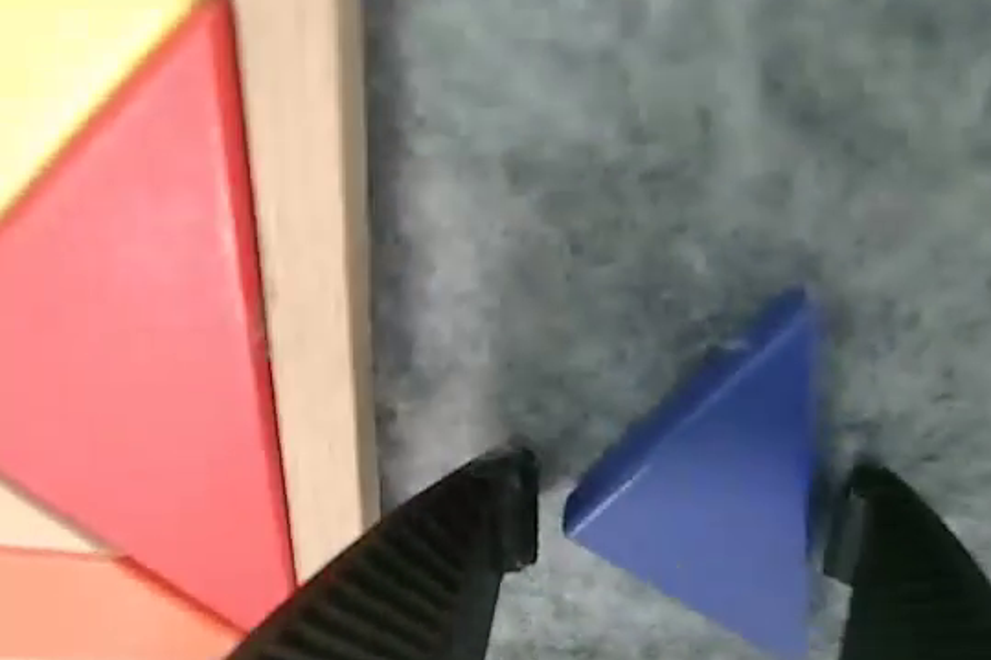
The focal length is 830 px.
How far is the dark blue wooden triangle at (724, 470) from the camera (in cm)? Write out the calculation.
Physical size ~ 2.9 cm
Edges: (597, 464), (813, 475)
Size in the image = sqrt((813 - 597)**2 + (475 - 464)**2) = 216 px
Distance from the camera = focal length * physical size / size in the image = 830 * 2.9 / 216 = 11.1 cm
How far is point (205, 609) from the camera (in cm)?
12.3
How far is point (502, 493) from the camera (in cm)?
11.0
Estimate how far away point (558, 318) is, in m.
0.106
